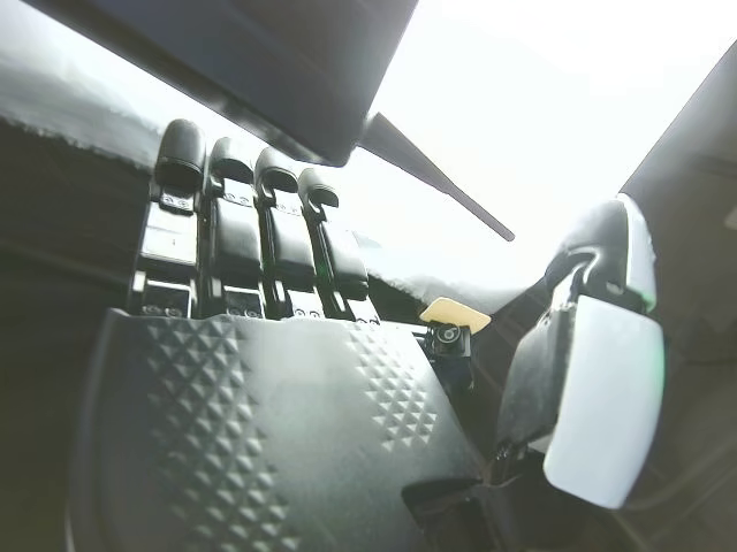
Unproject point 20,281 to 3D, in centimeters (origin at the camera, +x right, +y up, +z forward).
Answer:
(-44.1, 2.8, 45.4)

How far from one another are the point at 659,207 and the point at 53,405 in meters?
2.464

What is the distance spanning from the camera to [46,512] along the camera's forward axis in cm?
39.4

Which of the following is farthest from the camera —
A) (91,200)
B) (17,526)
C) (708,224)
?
(708,224)

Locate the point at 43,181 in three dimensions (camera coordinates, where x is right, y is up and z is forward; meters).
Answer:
(-0.449, 0.163, 0.494)

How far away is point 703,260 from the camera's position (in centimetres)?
179.0

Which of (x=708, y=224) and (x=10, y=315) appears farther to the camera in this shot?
(x=708, y=224)

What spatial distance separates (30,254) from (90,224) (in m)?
0.084

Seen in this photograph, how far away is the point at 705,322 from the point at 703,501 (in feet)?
2.651

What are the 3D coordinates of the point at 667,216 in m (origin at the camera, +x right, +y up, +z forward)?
(1.470, 0.446, 1.926)

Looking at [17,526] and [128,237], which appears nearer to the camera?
[17,526]

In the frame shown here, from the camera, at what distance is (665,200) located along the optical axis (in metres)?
1.939

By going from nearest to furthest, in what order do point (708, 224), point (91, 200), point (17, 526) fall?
point (17, 526) < point (91, 200) < point (708, 224)

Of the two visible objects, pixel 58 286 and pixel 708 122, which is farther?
pixel 708 122

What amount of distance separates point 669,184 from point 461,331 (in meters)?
2.206

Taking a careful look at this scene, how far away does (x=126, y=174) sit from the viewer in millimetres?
589

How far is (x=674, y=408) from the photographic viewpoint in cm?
181.6

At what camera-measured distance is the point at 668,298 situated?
1892mm

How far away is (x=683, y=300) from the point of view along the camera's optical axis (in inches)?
72.44

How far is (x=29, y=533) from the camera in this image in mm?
375

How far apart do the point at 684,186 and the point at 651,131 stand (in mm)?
1744

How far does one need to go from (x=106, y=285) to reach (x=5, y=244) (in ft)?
0.383

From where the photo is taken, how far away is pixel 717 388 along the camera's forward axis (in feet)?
5.571
